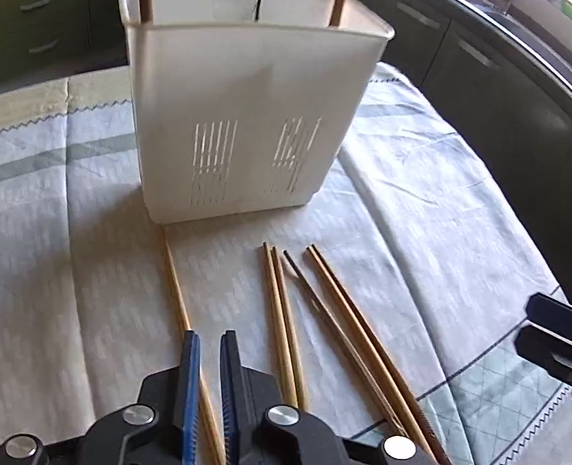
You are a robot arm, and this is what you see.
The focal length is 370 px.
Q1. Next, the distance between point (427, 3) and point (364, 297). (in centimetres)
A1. About 82.9cm apart.

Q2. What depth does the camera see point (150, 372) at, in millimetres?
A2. Close to 204mm.

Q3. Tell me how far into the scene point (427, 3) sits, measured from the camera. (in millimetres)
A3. Roughly 749mm.

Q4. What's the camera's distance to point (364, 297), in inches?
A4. The depth is 10.8in.

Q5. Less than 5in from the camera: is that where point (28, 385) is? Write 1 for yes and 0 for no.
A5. 0

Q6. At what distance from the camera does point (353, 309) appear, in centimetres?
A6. I'd say 26.2cm.

